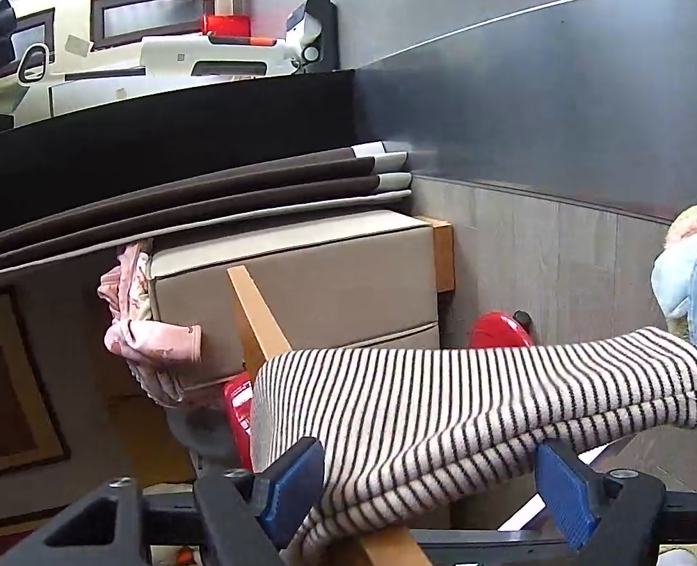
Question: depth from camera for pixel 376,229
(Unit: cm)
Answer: Roughly 103.8cm.

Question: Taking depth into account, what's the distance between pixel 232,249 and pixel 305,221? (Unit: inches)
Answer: Roughly 8.7in.

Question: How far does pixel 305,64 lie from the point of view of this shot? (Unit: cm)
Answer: Estimated at 164.9cm.

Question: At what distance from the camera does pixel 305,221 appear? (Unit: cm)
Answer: Roughly 116.0cm from the viewpoint.

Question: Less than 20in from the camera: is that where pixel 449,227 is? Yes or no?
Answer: no

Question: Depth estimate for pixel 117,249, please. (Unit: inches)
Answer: About 42.9in from the camera.

